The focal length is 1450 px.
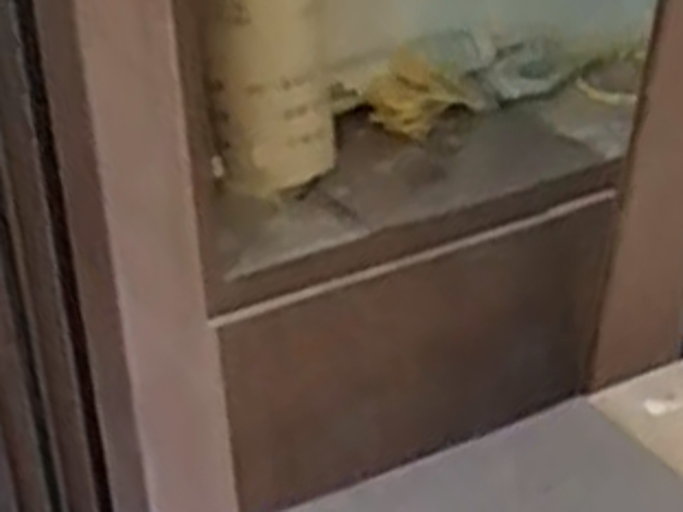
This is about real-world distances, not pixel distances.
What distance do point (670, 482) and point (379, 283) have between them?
1.232 feet

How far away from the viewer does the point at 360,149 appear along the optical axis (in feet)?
4.789

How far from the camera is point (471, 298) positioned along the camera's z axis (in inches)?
54.22

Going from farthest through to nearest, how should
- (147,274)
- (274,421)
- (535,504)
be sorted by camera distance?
(147,274) > (274,421) > (535,504)

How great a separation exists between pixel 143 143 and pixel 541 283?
1.408ft

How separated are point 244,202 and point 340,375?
195 mm

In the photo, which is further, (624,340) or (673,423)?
(624,340)

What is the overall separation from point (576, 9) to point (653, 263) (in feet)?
1.915

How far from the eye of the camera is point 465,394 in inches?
58.08

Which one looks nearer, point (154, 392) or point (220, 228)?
point (220, 228)

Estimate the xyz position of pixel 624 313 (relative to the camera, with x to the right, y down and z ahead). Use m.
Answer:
(0.242, 0.049, 1.243)

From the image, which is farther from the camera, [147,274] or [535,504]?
[147,274]

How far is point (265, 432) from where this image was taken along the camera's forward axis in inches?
53.32

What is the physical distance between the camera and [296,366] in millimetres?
1311

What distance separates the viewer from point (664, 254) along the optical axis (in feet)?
4.040

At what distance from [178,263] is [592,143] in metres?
0.438

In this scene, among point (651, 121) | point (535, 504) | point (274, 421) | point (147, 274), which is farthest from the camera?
point (147, 274)

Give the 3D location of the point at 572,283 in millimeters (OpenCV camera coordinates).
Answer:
(228, 27, 1437)

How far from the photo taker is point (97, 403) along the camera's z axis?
1.693m

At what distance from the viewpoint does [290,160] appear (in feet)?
4.462

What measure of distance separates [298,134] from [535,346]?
336mm

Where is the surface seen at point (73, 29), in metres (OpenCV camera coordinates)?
(-0.279, -0.235, 1.490)

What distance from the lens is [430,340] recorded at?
1388 mm
